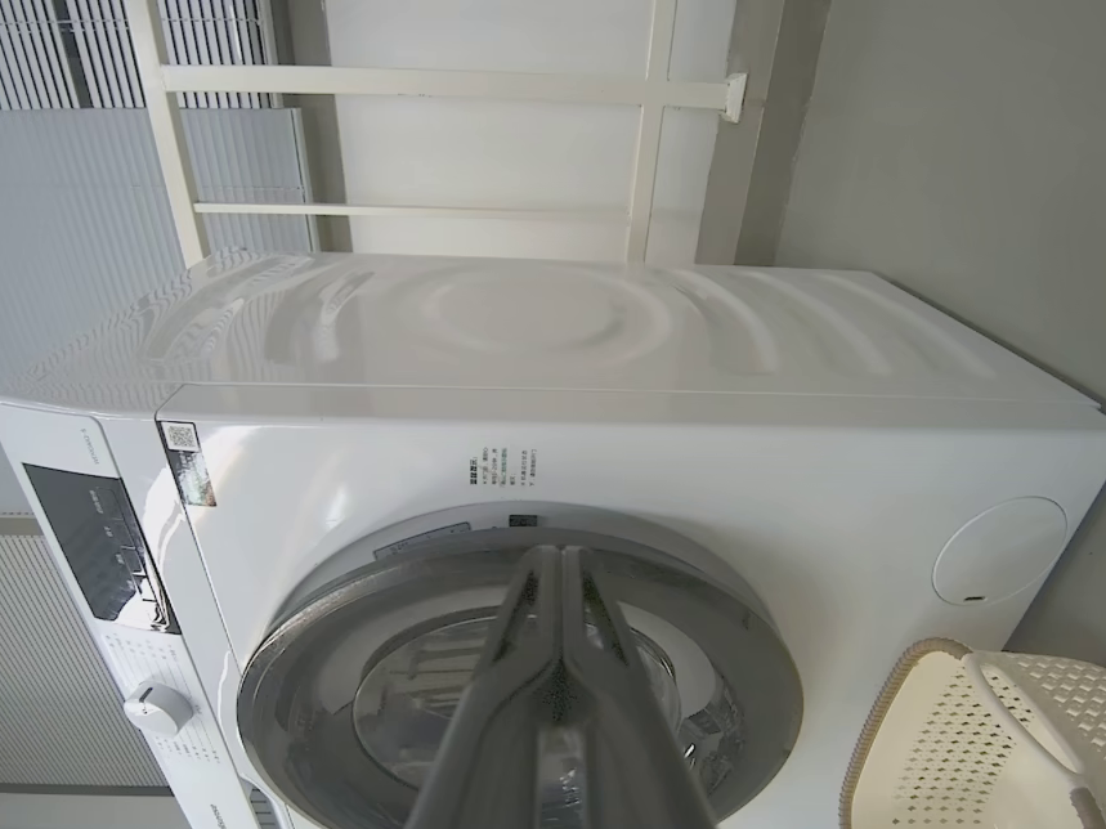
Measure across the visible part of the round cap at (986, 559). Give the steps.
Actual size ≈ 10.2 cm
Edges: (935, 588), (1065, 517)
Size in pixels = sqrt((1065 - 935)^2 + (588 - 517)^2) = 148 px
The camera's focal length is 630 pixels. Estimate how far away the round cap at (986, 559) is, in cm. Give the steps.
Distance = focal length * actual size / size in pixels = 630 * 10.2 / 148 = 43.4 cm
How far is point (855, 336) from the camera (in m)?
0.531
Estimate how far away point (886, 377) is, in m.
0.465
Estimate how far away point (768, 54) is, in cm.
87.0
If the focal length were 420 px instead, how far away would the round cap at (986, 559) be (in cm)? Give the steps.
Distance = focal length * actual size / size in pixels = 420 * 10.2 / 148 = 28.9 cm
